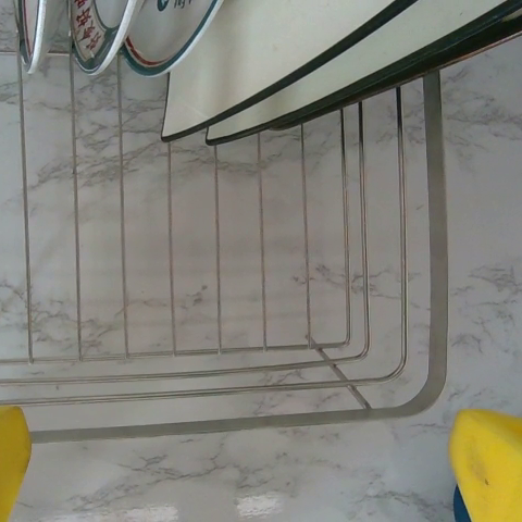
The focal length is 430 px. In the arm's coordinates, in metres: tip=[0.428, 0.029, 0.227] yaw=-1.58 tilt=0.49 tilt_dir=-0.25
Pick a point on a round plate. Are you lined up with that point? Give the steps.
Round plate: at (168, 26)
Where the gripper would land: (201, 329)
Gap right in the picture ≈ -0.023 m
Gap up in the picture ≈ 0.176 m
Picture right, in the arm's axes = (cos(yaw), sin(yaw)) = (cos(-1.58), sin(-1.58)) = (-0.009, -1.000)
Picture up, in the arm's axes = (-sin(yaw), cos(yaw)) = (1.000, -0.009)
Move = gap right * picture right + gap up * picture up = -0.023 * (-0.009, -1.000) + 0.176 * (1.000, -0.009) = (0.176, 0.021) m
Target = tip + move = (0.428, 0.029) + (0.176, 0.021) = (0.604, 0.050) m
Distance to move = sqrt(0.176^2 + 0.021^2) = 0.177 m
Lined up (within 0.02 m)? 0.177 >= 0.02, so no
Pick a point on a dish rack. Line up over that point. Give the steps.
Dish rack: at (233, 244)
Where the gripper would land: (201, 329)
Gap right in the picture ≈ 0.022 m
Gap up in the picture ≈ 0.061 m
Picture right, in the arm's axes = (cos(yaw), sin(yaw)) = (cos(-1.58), sin(-1.58)) = (-0.009, -1.000)
Picture up, in the arm's axes = (-sin(yaw), cos(yaw)) = (1.000, -0.009)
Move = gap right * picture right + gap up * picture up = 0.022 * (-0.009, -1.000) + 0.061 * (1.000, -0.009) = (0.061, -0.023) m
Target = tip + move = (0.428, 0.029) + (0.061, -0.023) = (0.489, 0.006) m
Distance to move = sqrt(0.061^2 + (-0.023)^2) = 0.065 m
Already lined up (within 0.02 m)? 0.065 >= 0.02, so no
